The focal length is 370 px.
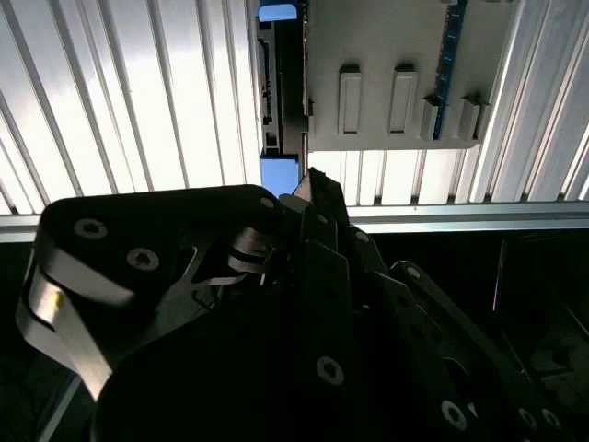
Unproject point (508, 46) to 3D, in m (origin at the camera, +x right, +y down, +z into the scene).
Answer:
(0.181, -0.145, 0.303)

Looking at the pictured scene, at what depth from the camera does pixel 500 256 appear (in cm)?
130.7

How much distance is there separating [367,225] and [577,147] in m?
0.217

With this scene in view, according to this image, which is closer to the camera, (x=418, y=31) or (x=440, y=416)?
(x=440, y=416)

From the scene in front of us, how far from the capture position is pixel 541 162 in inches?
14.19

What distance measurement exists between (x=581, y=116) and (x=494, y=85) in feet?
0.311

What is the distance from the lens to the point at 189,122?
0.341 m

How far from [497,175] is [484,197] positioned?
0.094ft

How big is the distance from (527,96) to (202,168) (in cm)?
31.2

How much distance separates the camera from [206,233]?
0.098 metres

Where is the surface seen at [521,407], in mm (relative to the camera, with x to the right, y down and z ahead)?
(51, 42, 80)

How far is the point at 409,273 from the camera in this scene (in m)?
0.117

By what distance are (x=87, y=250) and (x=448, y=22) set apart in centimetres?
31.0

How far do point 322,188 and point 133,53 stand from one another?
252 millimetres

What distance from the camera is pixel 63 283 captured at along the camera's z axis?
2.81 inches

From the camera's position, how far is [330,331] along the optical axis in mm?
72

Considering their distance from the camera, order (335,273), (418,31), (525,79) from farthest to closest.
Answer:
(525,79)
(418,31)
(335,273)

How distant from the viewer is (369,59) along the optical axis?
303mm

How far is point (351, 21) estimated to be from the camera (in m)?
0.288

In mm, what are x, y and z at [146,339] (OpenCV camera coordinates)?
(-29, 24, 73)

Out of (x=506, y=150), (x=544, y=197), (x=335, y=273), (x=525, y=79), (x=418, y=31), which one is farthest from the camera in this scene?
(x=544, y=197)

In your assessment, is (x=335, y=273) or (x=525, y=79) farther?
(x=525, y=79)

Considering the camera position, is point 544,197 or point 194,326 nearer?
point 194,326
